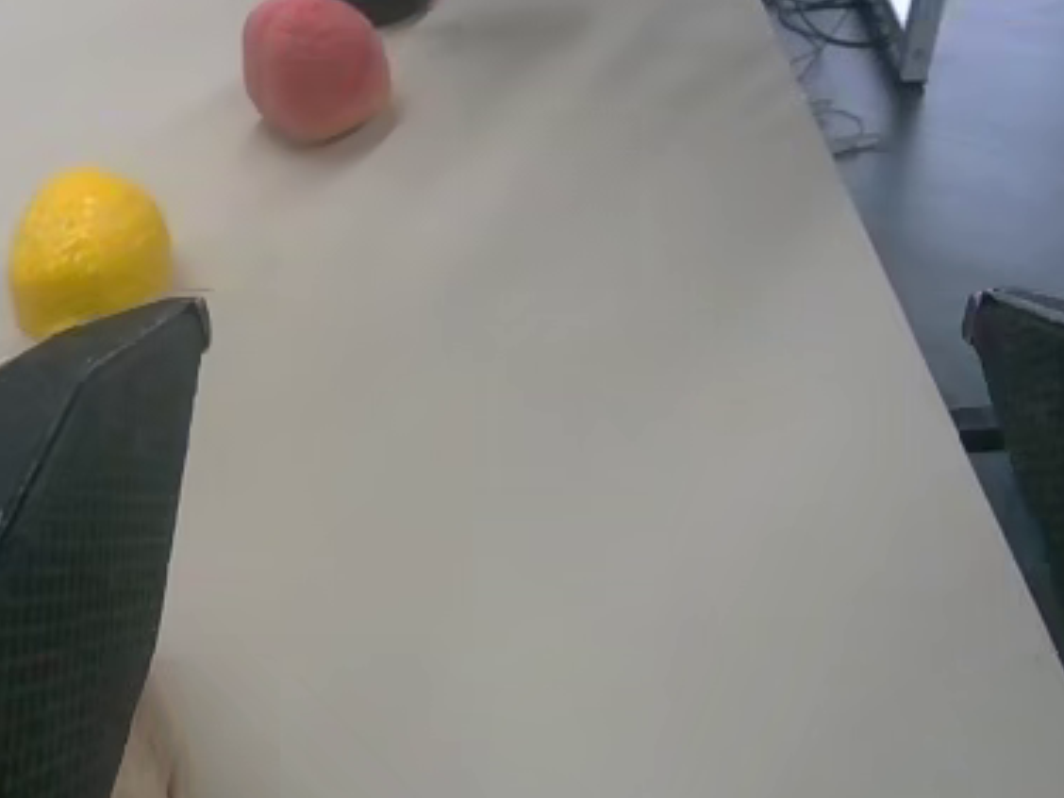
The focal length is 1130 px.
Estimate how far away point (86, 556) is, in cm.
7.0
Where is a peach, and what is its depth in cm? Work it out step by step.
Position in the image: (312, 55)
Endpoints: (244, 67), (386, 67)
Apparent span = 386 - 244 = 142 px
Physical span ~ 5.5 cm
Depth = focal length * physical span / apparent span = 1130 * 5.5 / 142 = 43.8 cm
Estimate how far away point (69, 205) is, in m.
0.37
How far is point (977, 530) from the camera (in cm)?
30.5
